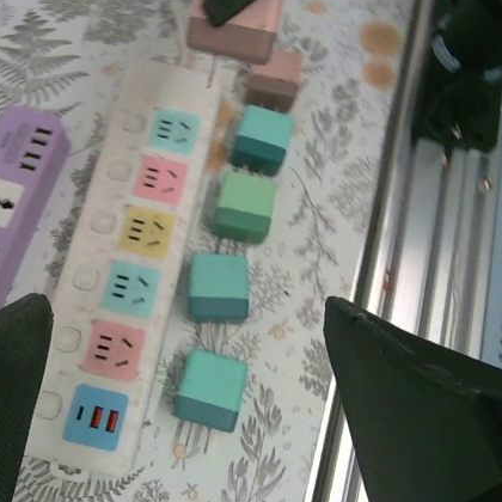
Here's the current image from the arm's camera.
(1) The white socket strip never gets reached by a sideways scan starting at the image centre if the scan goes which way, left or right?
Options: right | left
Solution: right
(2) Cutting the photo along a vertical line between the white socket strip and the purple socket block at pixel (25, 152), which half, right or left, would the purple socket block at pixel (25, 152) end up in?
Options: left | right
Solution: left
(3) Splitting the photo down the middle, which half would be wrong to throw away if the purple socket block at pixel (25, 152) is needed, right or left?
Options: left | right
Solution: left
